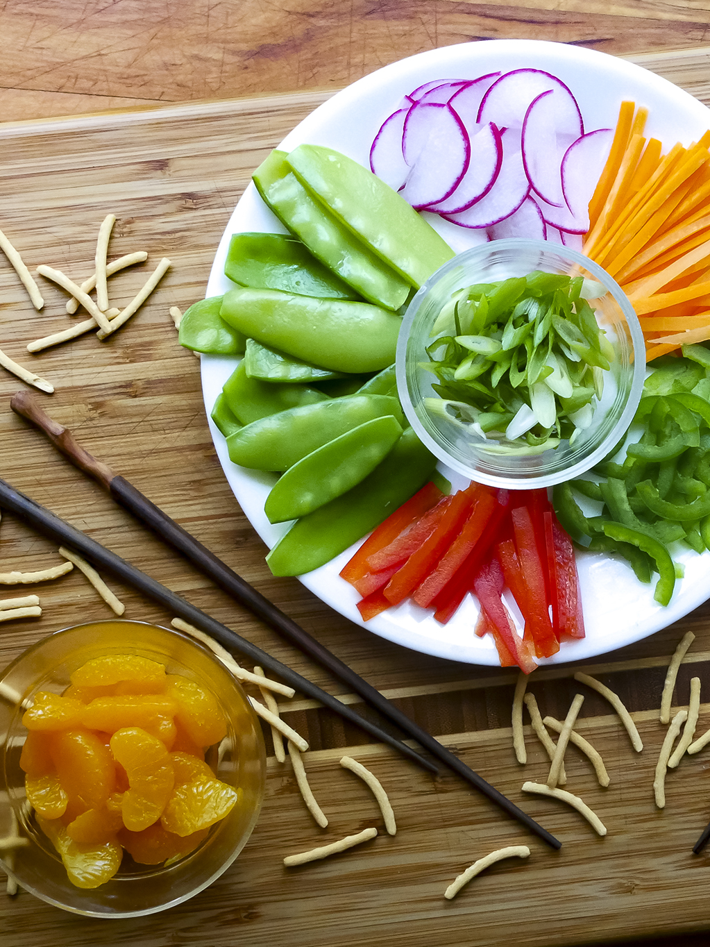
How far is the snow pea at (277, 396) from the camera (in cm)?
58.1
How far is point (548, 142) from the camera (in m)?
0.58
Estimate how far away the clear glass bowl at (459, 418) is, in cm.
57.4
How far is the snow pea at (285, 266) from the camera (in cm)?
58.3
